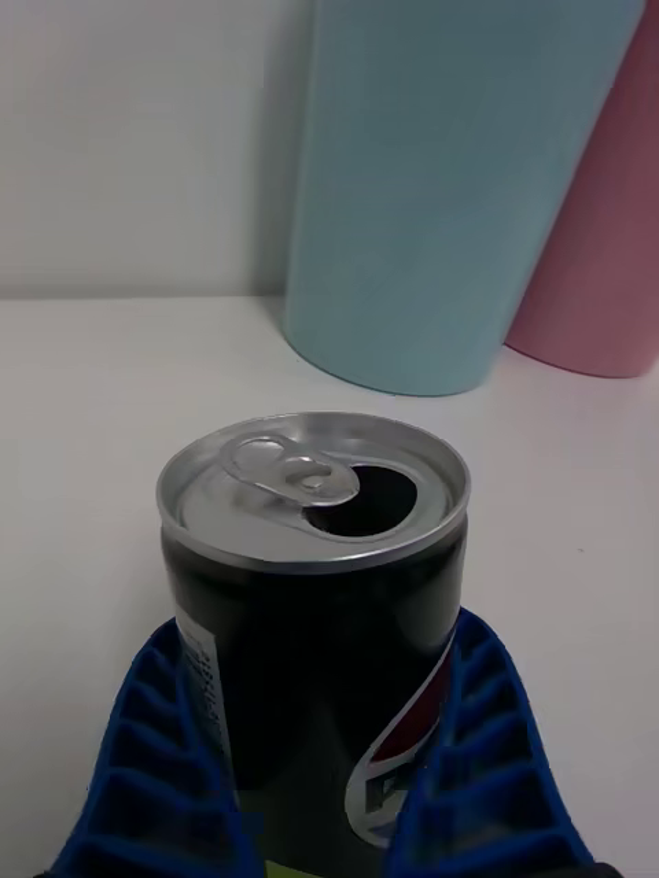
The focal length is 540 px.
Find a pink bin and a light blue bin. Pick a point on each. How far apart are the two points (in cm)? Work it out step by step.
Pink bin: pixel (596, 291), depth ≈ 35.8 cm
Light blue bin: pixel (431, 174), depth ≈ 25.7 cm
Gap in the image plane ≈ 13.3 cm
Depth gap = 35.8 - 25.7 = 10.1 cm
Distance = √(gap in the image plane² + depth gap²) = √(13.3² + 10.1²) = 16.7 cm
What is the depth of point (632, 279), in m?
0.349
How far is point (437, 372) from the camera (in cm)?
32.5
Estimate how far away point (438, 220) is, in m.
0.269
